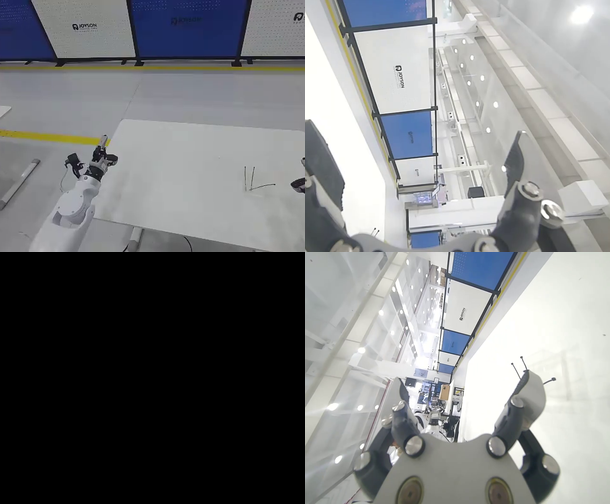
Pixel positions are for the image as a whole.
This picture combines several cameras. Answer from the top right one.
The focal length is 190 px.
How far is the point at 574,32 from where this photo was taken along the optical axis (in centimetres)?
357.4

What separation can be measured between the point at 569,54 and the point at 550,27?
679 mm

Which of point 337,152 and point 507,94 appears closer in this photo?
point 337,152

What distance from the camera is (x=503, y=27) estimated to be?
200.30 inches

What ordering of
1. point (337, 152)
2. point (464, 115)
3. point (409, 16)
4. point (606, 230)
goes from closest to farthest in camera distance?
point (337, 152) < point (409, 16) < point (606, 230) < point (464, 115)

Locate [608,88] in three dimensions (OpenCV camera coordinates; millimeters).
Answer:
(2064, -576, 3310)

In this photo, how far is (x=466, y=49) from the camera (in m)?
6.140

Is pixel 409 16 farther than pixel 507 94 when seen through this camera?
No

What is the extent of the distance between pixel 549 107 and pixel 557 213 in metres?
4.209

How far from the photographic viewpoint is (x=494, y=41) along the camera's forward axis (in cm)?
497.8

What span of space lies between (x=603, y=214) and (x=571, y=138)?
3.534 feet

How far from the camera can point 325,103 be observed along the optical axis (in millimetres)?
365

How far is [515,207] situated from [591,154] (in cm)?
396.3

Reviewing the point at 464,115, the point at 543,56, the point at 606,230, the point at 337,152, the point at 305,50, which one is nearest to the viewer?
the point at 305,50

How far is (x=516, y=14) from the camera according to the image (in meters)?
4.648

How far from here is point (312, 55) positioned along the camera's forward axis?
31.3 cm

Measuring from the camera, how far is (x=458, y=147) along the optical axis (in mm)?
5552

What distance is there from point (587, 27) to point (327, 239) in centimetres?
414.7

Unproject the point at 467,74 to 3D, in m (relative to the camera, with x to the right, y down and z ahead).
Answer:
(0.235, -1.652, 6.183)

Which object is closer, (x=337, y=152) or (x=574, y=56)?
(x=337, y=152)

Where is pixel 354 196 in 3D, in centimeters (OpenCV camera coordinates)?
(-31.6, 21.5, 54.9)

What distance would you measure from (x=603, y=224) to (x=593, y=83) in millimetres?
2007

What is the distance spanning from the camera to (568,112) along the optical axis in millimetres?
3896
